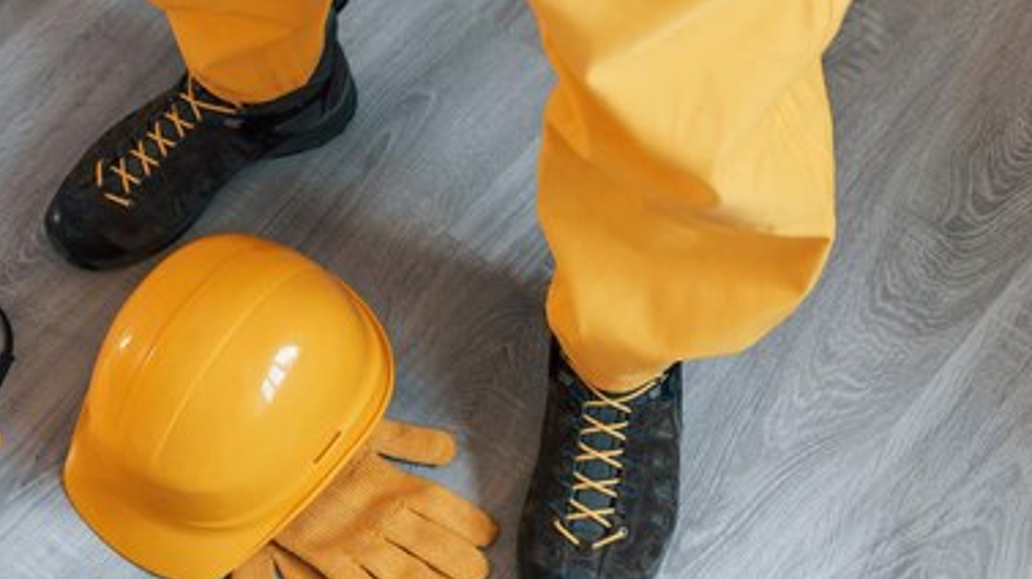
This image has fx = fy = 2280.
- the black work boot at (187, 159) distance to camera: 6 feet
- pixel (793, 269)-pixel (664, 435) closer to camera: pixel (793, 269)
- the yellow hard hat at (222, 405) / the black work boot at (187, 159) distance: 1 foot
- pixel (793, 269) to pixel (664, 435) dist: 1 foot
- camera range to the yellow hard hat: 5 feet
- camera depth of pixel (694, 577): 6 feet
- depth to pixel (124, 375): 5 feet
